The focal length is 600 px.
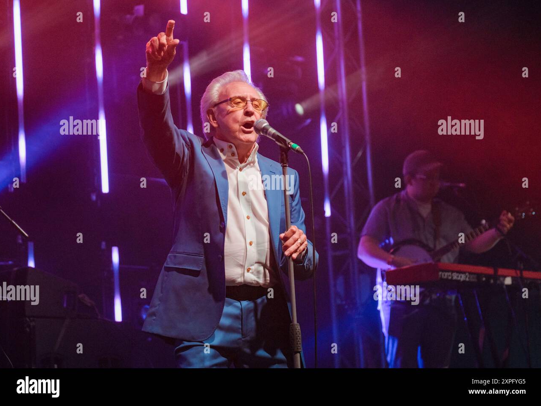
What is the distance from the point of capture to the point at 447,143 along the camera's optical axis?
468 cm

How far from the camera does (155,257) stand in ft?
14.4

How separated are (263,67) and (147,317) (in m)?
2.51

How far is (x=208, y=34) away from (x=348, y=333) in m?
2.47

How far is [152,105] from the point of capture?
8.37 feet

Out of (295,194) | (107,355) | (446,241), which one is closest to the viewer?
(295,194)

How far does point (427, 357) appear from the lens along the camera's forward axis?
13.3ft

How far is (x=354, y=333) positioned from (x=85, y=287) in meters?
2.00

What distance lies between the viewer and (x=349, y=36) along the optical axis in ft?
15.2

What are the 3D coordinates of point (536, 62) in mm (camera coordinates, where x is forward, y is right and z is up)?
(4638, 2056, 1085)

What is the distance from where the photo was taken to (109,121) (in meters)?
4.24

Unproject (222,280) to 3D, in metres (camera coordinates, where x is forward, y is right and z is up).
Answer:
(2.58, -0.21, -0.33)

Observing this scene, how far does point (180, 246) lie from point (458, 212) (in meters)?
2.56

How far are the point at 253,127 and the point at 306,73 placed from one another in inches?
73.9

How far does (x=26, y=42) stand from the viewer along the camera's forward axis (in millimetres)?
4025

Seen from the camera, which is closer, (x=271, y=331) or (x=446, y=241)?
(x=271, y=331)

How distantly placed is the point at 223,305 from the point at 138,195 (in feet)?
6.61

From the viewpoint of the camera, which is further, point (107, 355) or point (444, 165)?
point (444, 165)

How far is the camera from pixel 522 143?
15.4ft

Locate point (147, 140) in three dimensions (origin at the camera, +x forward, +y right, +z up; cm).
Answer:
(261, -53, 27)

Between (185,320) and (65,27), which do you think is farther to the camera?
(65,27)

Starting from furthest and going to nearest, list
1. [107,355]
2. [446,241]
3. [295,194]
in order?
[446,241]
[107,355]
[295,194]

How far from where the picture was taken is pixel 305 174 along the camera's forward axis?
495 centimetres
